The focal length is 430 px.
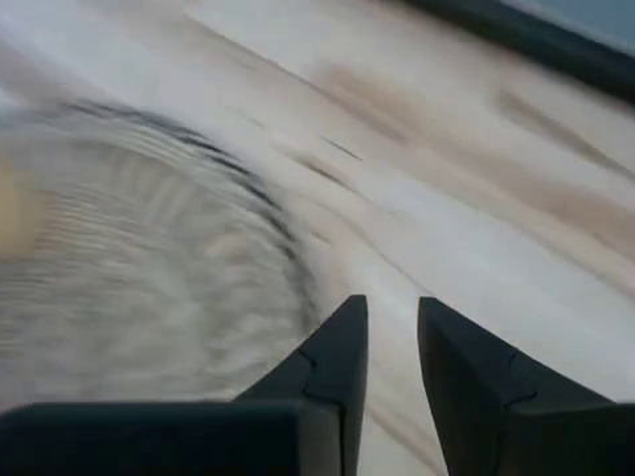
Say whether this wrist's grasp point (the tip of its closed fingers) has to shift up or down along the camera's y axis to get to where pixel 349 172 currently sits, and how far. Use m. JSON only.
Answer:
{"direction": "up", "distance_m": 0.060}

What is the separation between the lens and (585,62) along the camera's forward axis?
10.05 inches

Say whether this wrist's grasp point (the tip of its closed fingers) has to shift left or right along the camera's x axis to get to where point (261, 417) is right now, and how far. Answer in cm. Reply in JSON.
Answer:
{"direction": "left", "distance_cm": 2.4}

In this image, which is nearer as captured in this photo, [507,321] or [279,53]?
[507,321]

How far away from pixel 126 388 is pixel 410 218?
7.09 inches

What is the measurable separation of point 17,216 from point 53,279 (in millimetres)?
62

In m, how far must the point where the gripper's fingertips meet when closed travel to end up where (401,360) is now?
0.120

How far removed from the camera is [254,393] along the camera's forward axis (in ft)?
0.206

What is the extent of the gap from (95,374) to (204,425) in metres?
0.239

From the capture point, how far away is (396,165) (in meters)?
0.267

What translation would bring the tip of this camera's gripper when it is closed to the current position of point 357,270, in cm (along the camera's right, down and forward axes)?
(0.4, -0.1, 13.5)

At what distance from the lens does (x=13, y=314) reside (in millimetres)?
269

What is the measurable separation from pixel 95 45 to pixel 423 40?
26.3 cm

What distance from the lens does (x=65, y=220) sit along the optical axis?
0.292 m

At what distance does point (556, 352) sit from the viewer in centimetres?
20.5

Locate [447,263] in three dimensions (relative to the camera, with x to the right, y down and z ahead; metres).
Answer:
(0.072, 0.014, 0.235)

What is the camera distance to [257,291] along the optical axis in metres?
0.244

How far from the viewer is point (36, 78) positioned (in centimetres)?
35.8

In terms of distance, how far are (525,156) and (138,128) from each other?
26.2 cm

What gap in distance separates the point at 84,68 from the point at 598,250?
1.272 ft

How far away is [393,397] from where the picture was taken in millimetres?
211

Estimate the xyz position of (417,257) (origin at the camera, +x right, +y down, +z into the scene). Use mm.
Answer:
(56, 11, 240)

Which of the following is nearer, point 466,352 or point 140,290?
point 466,352

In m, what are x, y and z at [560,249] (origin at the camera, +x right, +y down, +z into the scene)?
(0.133, 0.006, 0.226)

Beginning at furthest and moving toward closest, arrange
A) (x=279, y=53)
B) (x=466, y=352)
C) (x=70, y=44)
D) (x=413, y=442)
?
(x=70, y=44) > (x=279, y=53) > (x=413, y=442) > (x=466, y=352)

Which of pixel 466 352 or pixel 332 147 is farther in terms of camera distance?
pixel 332 147

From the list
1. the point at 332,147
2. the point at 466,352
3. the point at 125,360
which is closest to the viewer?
the point at 466,352
